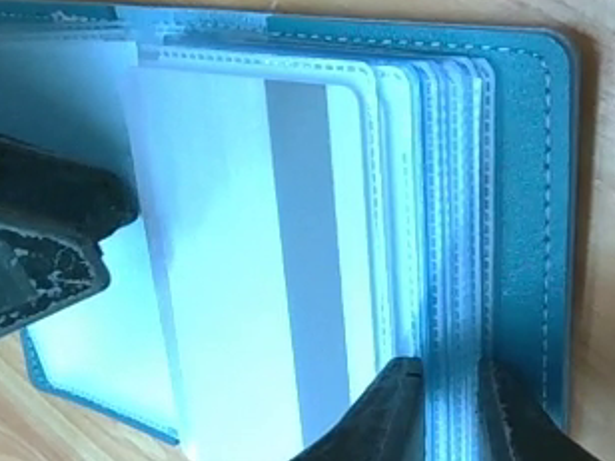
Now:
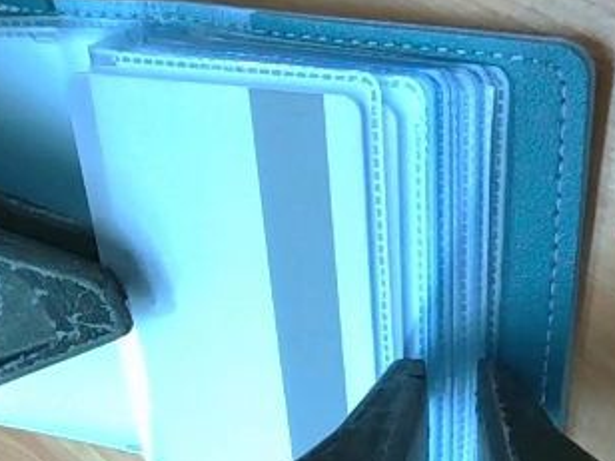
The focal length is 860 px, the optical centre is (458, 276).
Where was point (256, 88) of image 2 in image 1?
[270, 79]
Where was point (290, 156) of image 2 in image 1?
[309, 145]
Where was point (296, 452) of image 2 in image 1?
[302, 445]
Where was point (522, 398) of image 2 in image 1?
on the gripper
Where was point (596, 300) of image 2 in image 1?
out of view
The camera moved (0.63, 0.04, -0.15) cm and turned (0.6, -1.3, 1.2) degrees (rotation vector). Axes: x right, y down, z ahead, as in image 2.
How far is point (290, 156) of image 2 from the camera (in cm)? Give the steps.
Same point in image 1: (309, 145)
Lens distortion: small
Corrected for the turn = (309, 145) rotated by (-0.6, 1.3, -1.2) degrees = (327, 158)
Shift in x = 327 - 290 = 37 px
Pixels from centre = 327 - 458 = -131 px
Depth = (focal length * move right - pixels from centre * move ahead) / shift = (860 * 0.63 - (-131) * (-0.15)) / 37 = (541.8 - 19.65) / 37 = 522.15 / 37 = 14.1 cm
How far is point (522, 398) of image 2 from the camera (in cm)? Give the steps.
Same point in image 1: it moves with the camera, so can't triangulate
Estimated depth: about 11.9 cm
